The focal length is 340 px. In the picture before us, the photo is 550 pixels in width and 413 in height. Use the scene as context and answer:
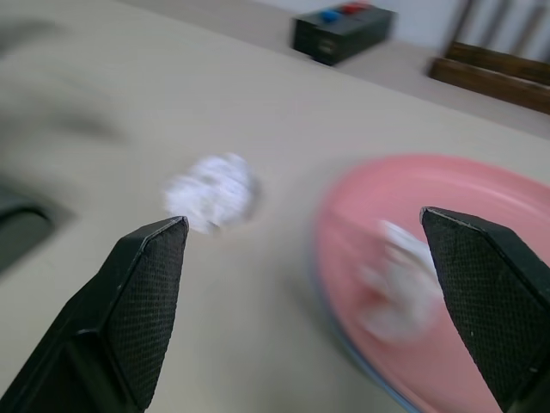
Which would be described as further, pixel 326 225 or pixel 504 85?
pixel 504 85

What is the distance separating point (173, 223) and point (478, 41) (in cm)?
57.8

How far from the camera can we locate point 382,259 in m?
0.192

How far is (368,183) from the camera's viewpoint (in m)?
0.230

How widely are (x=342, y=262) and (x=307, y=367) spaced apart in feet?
0.186

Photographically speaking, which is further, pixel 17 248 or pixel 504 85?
pixel 504 85

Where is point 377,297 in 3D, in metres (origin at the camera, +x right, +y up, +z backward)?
(0.056, -0.047, -0.172)

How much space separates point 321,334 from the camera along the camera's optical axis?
169mm

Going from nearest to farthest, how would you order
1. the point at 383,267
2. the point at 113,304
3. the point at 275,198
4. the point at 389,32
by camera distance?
the point at 113,304
the point at 383,267
the point at 275,198
the point at 389,32

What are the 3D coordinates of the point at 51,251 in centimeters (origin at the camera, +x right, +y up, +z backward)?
(-12.7, -2.7, -19.6)

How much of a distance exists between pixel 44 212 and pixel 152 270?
0.156m

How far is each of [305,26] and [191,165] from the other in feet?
0.994

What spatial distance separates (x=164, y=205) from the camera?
23.1 centimetres

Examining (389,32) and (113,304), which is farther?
(389,32)

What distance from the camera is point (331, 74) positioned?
42.4 centimetres

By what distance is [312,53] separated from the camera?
0.453 metres

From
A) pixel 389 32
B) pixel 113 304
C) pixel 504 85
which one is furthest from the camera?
pixel 389 32

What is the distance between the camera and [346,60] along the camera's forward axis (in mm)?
465

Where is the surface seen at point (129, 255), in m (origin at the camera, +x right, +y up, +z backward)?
(-0.029, -0.010, -0.069)

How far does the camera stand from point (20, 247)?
186 millimetres

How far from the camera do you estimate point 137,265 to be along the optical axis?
0.067 m

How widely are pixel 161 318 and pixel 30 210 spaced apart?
0.493 ft

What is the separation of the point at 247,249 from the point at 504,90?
400 millimetres
